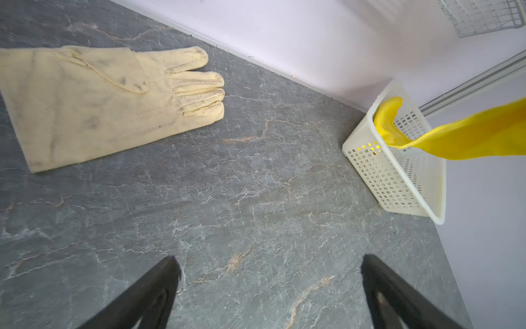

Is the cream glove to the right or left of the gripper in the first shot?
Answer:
Left
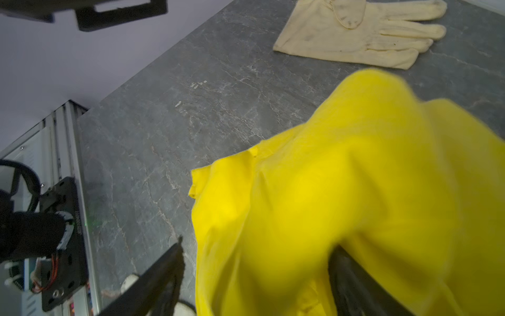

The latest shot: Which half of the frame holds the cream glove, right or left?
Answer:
Right
